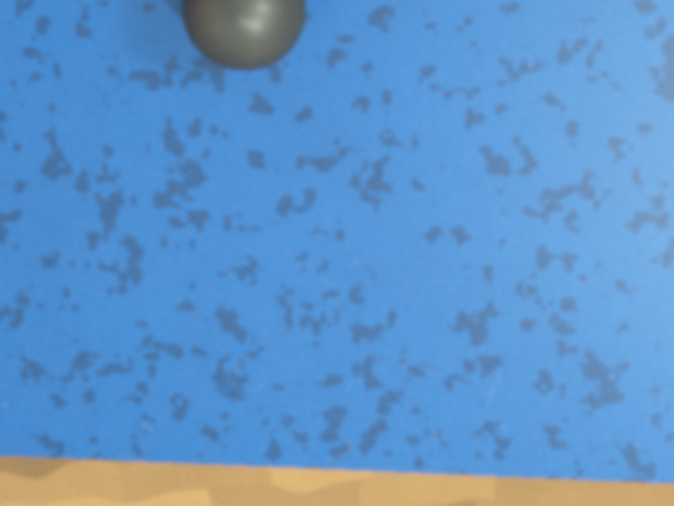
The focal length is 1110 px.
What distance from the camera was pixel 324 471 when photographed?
47.4 centimetres

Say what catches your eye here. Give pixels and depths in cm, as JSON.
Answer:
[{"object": "ball", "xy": [243, 9], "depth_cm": 35.8}]

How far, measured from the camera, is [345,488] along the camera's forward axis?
47.6 centimetres

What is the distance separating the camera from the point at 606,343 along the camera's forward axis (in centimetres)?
44.4

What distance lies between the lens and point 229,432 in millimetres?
468

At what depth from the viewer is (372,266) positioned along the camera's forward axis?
437 mm

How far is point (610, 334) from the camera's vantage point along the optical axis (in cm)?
44.3

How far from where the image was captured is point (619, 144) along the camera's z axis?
16.24 inches
